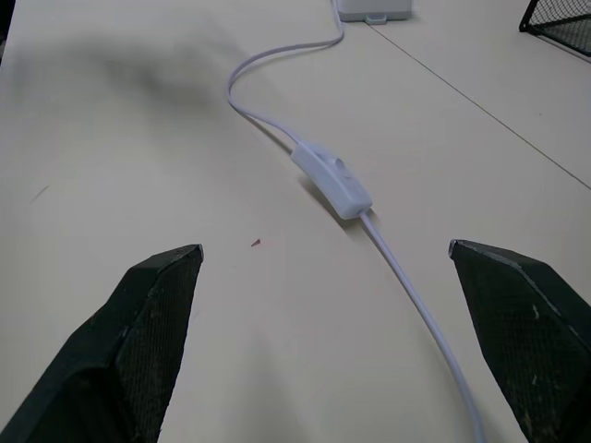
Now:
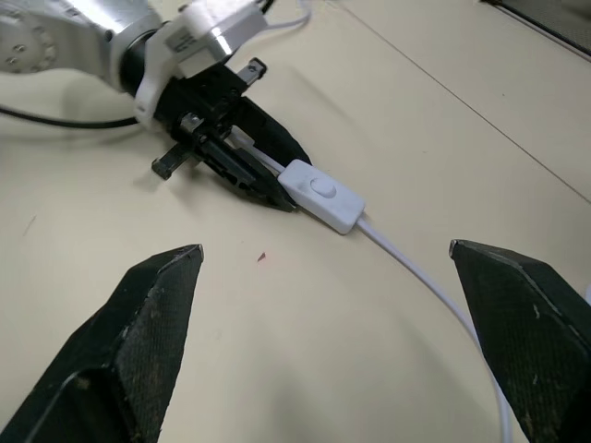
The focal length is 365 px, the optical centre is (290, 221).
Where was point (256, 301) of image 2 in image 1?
[243, 282]
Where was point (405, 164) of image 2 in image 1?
[422, 169]
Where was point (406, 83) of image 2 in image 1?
[432, 97]
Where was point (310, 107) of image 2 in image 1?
[330, 112]
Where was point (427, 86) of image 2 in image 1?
[454, 101]
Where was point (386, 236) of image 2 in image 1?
[391, 234]
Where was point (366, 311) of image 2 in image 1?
[358, 305]
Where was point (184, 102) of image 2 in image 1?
moved
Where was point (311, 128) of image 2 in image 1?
[328, 130]
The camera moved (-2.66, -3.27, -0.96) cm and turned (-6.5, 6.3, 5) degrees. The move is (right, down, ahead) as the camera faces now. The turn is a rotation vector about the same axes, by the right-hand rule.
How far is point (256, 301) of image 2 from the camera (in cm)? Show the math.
In image 1: (243, 282)
Lens distortion: small
With the camera's turn undone = (243, 282) rotated by (6.5, -6.3, -5) degrees = (206, 246)
Shift in y = 246 − 301 = -55 px
Pixels from centre = 246 − 221 = 25 px
Depth = (focal length × move down − pixels from centre × move ahead) / shift = (365 × (-3.27) − 25 × (-0.96)) / (-55) = (-1193.55 − (-24)) / (-55) = -1169.55 / (-55) = 21.3 cm
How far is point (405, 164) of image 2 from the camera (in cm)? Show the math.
In image 1: (422, 169)
Lens distortion: small
With the camera's turn undone = (422, 169) rotated by (6.5, -6.3, -5) degrees = (374, 119)
Shift in y = 119 − 164 = -45 px
Pixels from centre = 119 − 221 = -102 px
Depth = (focal length × move down − pixels from centre × move ahead) / shift = (365 × (-3.27) − (-102) × (-0.96)) / (-45) = (-1193.55 − 97.92) / (-45) = -1291.47 / (-45) = 28.7 cm
